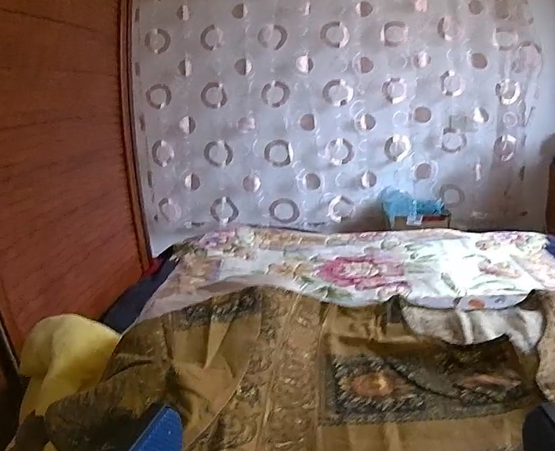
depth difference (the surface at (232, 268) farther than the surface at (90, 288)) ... 1 ft
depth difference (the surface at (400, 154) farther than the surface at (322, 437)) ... 6 ft
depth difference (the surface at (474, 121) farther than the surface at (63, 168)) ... 4 ft
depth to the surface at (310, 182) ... 7 ft
